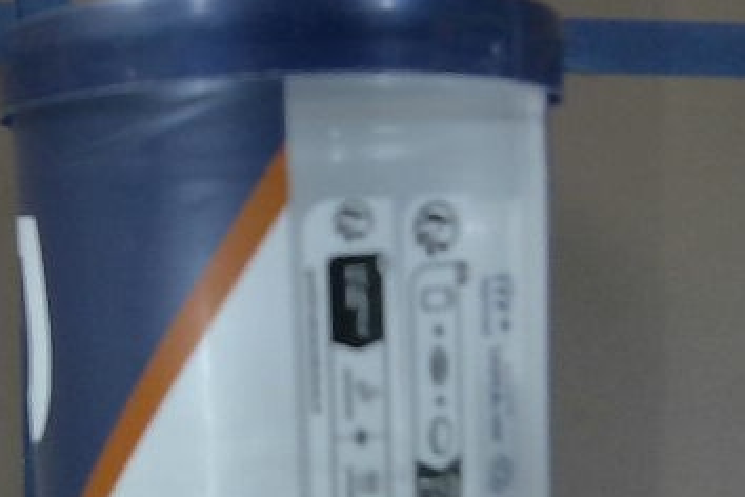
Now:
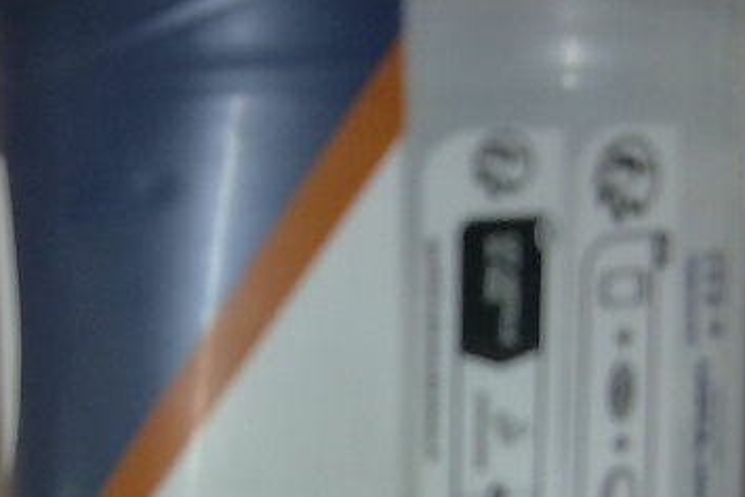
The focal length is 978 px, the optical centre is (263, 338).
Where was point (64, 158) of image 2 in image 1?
moved
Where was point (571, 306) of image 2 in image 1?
moved
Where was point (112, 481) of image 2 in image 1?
moved
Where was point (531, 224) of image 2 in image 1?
moved
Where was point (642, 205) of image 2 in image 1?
moved
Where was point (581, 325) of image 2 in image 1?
moved
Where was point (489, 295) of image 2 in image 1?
moved
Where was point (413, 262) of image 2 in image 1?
moved
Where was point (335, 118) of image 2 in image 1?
moved
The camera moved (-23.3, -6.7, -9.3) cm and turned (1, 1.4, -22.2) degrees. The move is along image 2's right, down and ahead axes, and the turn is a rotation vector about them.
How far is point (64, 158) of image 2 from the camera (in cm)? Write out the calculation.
Same point in image 1: it moved, so can't triangulate
Depth: about 8.4 cm
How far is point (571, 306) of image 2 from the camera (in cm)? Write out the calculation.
Same point in image 1: it moved, so can't triangulate
Depth: about 8.0 cm
